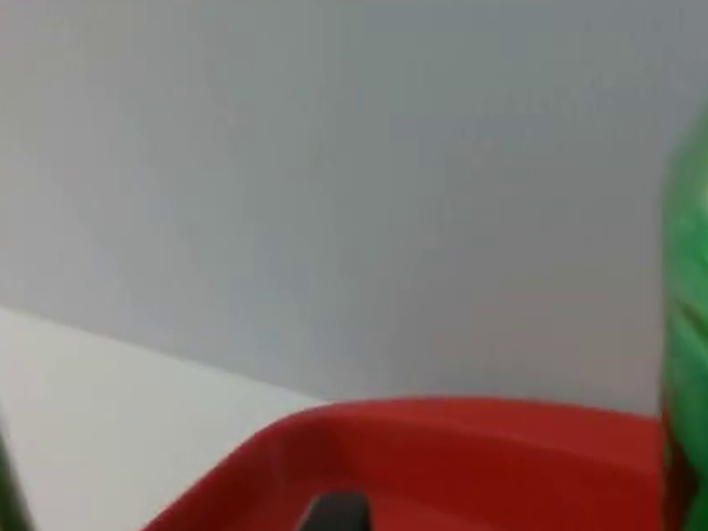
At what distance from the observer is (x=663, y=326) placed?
0.260 meters

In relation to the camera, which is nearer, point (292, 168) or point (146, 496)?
point (292, 168)

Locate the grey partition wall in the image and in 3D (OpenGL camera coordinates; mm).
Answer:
[352, 80], at (0, 50, -278)

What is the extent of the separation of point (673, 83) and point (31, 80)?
0.216 metres

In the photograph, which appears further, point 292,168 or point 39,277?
point 39,277

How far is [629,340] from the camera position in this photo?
0.268 meters

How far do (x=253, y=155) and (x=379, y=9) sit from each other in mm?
69

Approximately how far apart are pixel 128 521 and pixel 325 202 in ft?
0.371

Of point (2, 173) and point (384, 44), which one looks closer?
point (384, 44)

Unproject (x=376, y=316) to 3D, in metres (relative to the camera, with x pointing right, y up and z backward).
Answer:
(0.007, -0.016, -0.316)

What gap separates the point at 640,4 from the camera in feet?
0.735

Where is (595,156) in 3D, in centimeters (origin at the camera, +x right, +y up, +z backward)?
(5.8, 2.6, -24.8)

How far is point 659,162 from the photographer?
0.240 meters

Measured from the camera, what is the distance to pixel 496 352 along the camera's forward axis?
0.295 metres

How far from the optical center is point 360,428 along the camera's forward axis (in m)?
0.309

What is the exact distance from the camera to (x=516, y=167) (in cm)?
26.2

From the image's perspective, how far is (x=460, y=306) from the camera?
0.295 m

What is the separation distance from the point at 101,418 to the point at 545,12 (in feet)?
0.701
